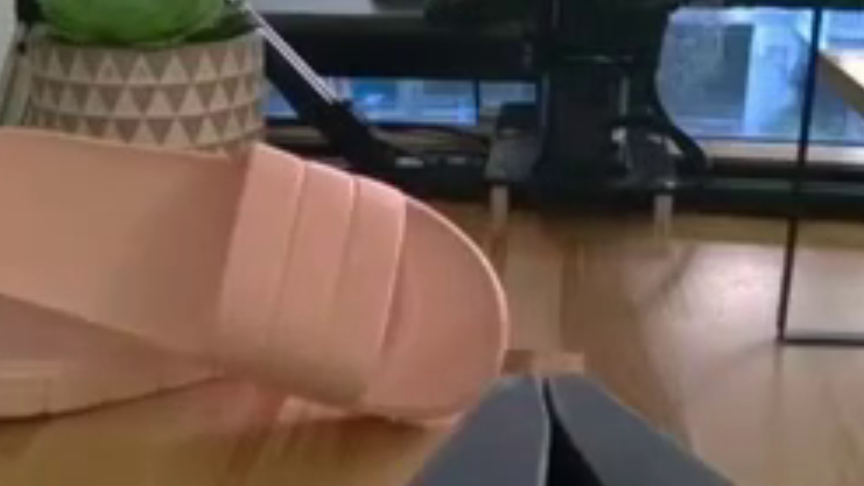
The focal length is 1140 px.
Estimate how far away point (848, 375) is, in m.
0.505
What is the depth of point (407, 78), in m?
0.936
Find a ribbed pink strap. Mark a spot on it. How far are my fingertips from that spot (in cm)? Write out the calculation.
Where the fingertips would meet: at (549, 419), depth ≈ 10.9 cm
Ribbed pink strap: at (320, 236), depth ≈ 45.6 cm
Forward = object depth − fingertip depth = 45.6 − 10.9 = 34.7 cm
Right of the fingertips ≈ -5.8 cm
Down from the fingertips ≈ -1.5 cm
Distance = √(forward² + right² + down²) = √(34.7² + (-5.8)² + (-1.5)²) = 35.2 cm
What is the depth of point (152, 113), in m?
0.602
